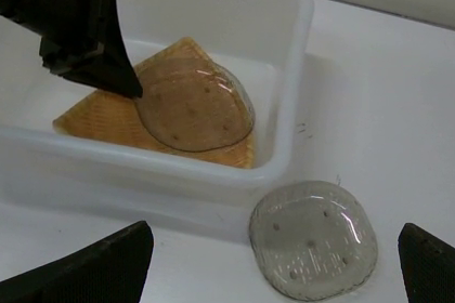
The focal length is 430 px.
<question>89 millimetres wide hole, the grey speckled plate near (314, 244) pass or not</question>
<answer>No.</answer>
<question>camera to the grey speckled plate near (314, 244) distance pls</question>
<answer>~50.6 centimetres.</answer>
